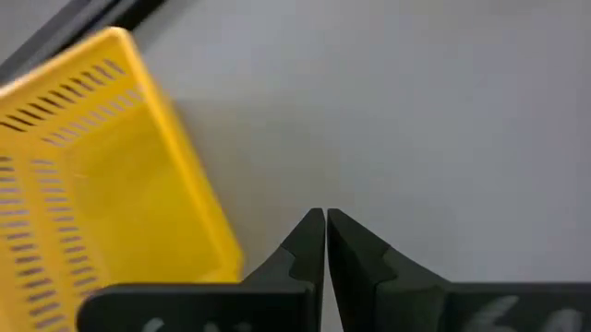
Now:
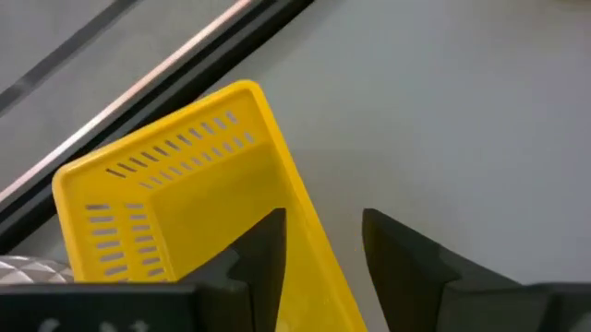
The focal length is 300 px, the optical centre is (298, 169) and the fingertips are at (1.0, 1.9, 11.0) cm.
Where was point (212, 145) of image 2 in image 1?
[98, 103]
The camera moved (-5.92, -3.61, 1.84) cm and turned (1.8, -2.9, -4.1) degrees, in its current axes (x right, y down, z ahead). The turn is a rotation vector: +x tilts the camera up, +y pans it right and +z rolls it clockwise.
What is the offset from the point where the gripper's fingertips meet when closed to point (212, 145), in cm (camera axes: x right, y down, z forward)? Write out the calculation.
Same point in image 1: (98, 103)
Lens distortion: small
With the camera's turn undone = (98, 103) rotated by (-1.8, 2.9, 4.1) degrees = (125, 102)
Disparity in x = 125 - 212 = -87 px
Pixels from centre = 125 - 298 = -173 px
Depth = (focal length * move right - pixels from centre * move ahead) / disparity = (300 * (-5.92) - (-173) * 1.84) / (-87) = (-1776 - (-318.32)) / (-87) = -1457.68 / (-87) = 16.8 cm
Right of the camera = (x - centre x) * depth / focal length = (212 - 298) * 16.8 / 300 = -4.8 cm
Down from the camera = (y - centre y) * depth / focal length = (145 - 169) * 16.8 / 300 = -1.3 cm
Offset = (right, down, depth) - fingertips = (-4.8, -1.3, 16.8) - (1.0, 1.9, 11.0) = (-5.8, -3.2, 5.8) cm
Is that point where the fingertips would close? no
